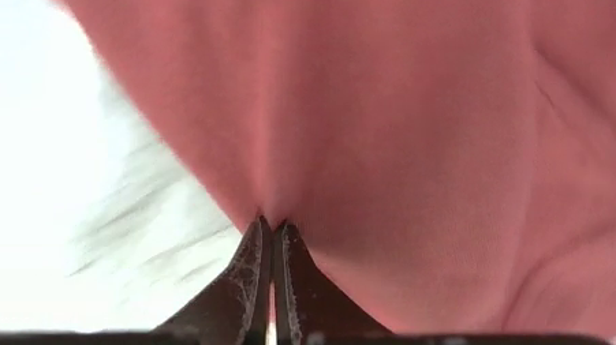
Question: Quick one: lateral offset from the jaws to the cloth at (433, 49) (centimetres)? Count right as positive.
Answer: 4.1

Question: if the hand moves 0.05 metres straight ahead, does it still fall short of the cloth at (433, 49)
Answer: no

